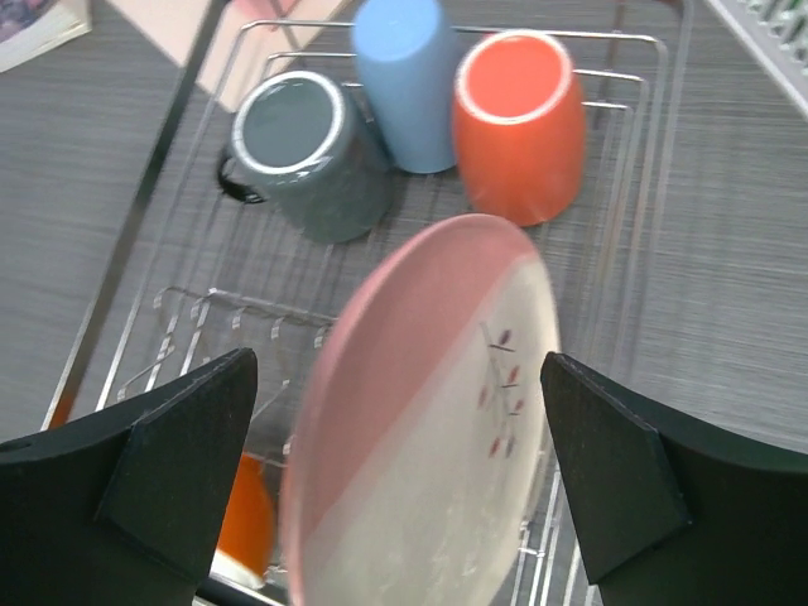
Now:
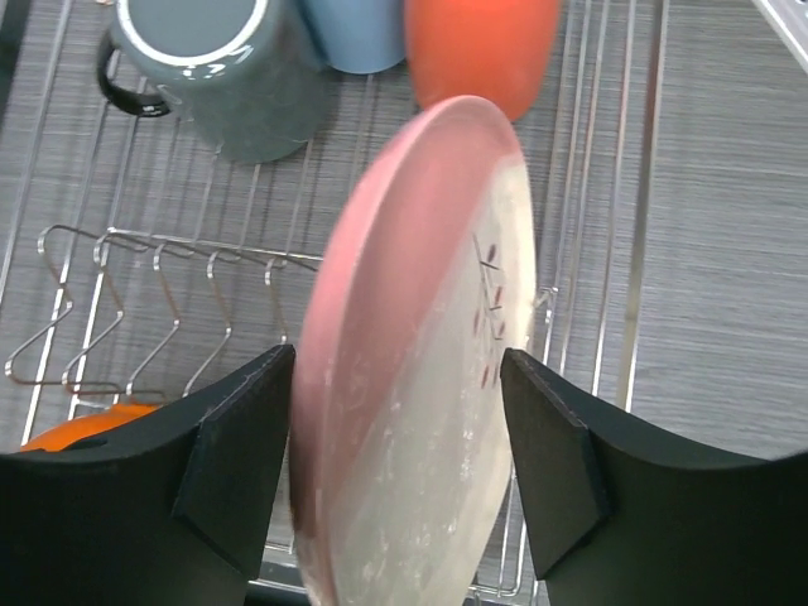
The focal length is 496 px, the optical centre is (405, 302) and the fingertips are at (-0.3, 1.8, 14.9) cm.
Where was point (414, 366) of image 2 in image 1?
[409, 427]
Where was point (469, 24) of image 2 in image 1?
[500, 145]
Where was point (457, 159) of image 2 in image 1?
[462, 262]
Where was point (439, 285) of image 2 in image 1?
[439, 363]
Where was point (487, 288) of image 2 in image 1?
[499, 368]
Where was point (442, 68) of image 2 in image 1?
[484, 174]
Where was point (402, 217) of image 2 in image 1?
[398, 306]
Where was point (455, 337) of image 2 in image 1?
[456, 409]
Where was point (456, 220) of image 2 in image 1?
[460, 310]
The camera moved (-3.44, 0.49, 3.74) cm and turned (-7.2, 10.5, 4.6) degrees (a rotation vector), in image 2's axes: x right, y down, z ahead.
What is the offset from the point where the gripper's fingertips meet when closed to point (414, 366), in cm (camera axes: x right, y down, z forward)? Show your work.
In image 1: (409, 427)
Lens distortion: small
Without the rotation = (409, 427) rotated by (7.2, -10.5, -4.6) degrees = (326, 366)
Disparity in x = 326 − 414 = -88 px
Pixels from centre = 326 − 405 = -79 px
Depth = (focal length × move right − pixels from centre × move ahead) ÷ disparity = (496 × (-3.44) − (-79) × 3.74) ÷ (-88) = (-1706.24 − (-295.46)) ÷ (-88) = -1410.78 ÷ (-88) = 16.0 cm
Right of the camera = (x − centre x) × depth ÷ focal length = (414 − 405) × 16.0 ÷ 496 = 0.3 cm
Down from the camera = (y − centre y) × depth ÷ focal length = (366 − 302) × 16.0 ÷ 496 = 2.1 cm
Offset = (right, down, depth) − fingertips = (0.3, 2.1, 16.0) − (-0.3, 1.8, 14.9) = (0.6, 0.3, 1.1) cm
Between the fingers? maybe
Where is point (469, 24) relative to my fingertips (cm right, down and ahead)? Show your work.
In image 1: (500, 145)
Lens distortion: small
Without the rotation = (500, 145) rotated by (7.2, -10.5, -4.6) degrees = (395, 73)
Disparity in x = 395 − 469 = -74 px
Pixels from centre = 395 − 405 = -10 px
Depth = (focal length × move right − pixels from centre × move ahead) ÷ disparity = (496 × (-3.44) − (-10) × 3.74) ÷ (-74) = (-1706.24 − (-37.4)) ÷ (-74) = -1668.84 ÷ (-74) = 22.6 cm
Right of the camera = (x − centre x) × depth ÷ focal length = (469 − 405) × 22.6 ÷ 496 = 2.9 cm
Down from the camera = (y − centre y) × depth ÷ focal length = (24 − 302) × 22.6 ÷ 496 = -12.7 cm
Offset = (right, down, depth) − fingertips = (2.9, -12.7, 22.6) − (-0.3, 1.8, 14.9) = (3.2, -14.5, 7.7) cm
Between the fingers? no
